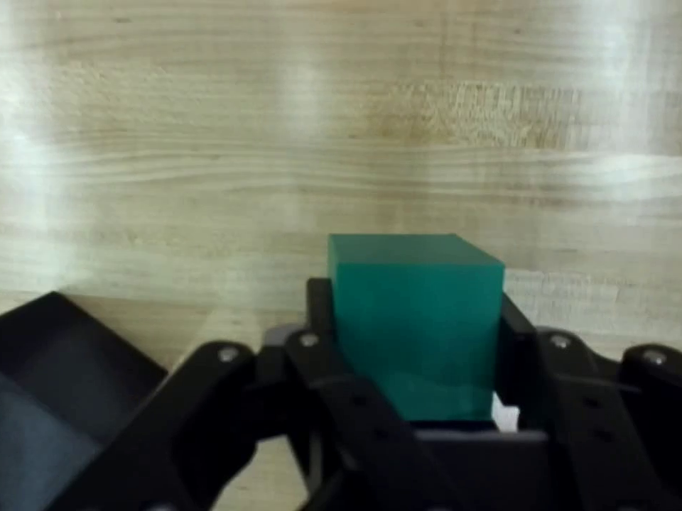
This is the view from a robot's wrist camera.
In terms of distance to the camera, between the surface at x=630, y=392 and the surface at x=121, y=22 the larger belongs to the surface at x=121, y=22.
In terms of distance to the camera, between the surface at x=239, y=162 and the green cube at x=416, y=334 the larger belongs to the surface at x=239, y=162.
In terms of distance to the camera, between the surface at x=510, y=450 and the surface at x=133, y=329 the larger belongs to the surface at x=133, y=329.
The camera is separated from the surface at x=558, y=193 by 22.8 centimeters.
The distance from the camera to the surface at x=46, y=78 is 22.2 centimeters.
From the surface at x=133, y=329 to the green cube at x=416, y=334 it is 15.4 centimeters.
